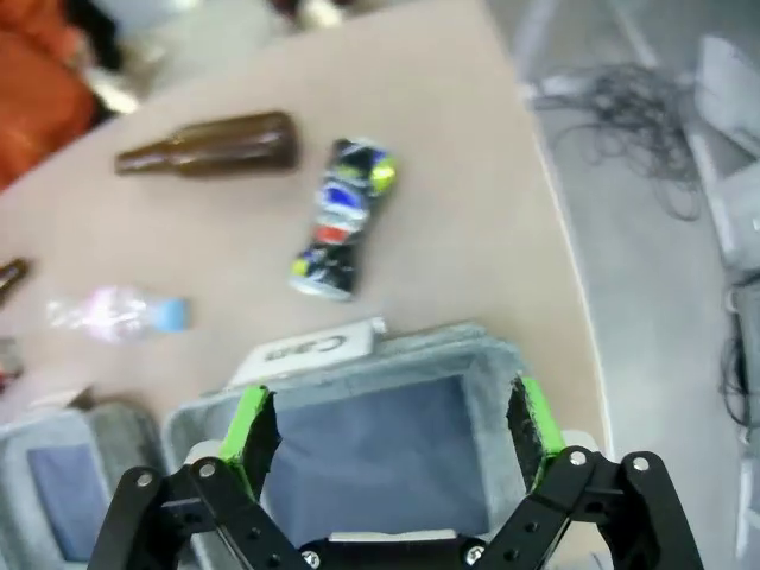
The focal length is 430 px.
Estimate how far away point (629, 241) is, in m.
1.172
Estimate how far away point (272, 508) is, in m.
0.375
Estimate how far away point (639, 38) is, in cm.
115.9
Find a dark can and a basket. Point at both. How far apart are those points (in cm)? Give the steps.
Dark can: at (346, 219), depth ≈ 34.1 cm
Basket: at (498, 391), depth ≈ 33.7 cm
Offset across the image ≈ 18.5 cm
Depth offset = 34.1 - 33.7 = 0.4 cm
Total distance = √(offset across the image² + depth offset²) = √(18.5² + 0.4²) = 18.5 cm
